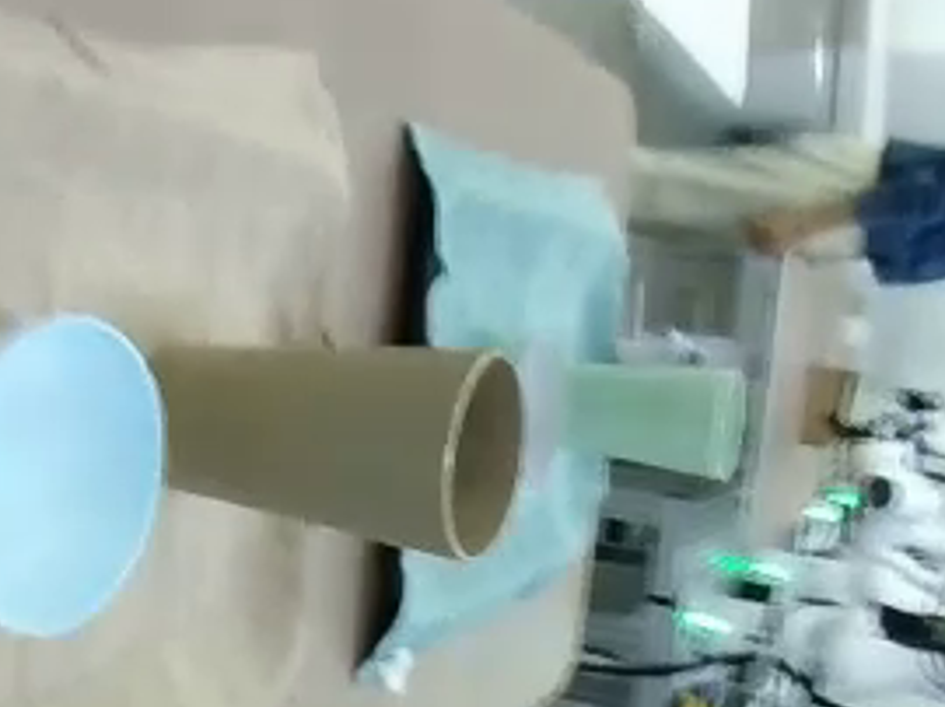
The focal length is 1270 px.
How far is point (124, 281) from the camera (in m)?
0.530
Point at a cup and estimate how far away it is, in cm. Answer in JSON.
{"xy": [383, 446], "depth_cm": 48.2}
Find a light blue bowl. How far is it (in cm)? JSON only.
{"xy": [33, 463], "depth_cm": 43.3}
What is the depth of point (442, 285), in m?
0.789
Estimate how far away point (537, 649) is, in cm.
117.2
